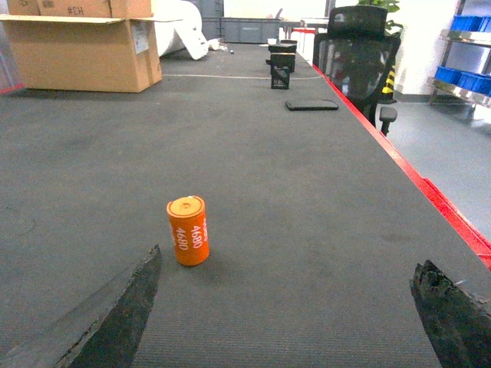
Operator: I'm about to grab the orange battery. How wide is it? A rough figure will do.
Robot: 42 mm
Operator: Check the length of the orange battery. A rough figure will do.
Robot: 89 mm
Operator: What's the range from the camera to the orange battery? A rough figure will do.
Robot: 363 mm
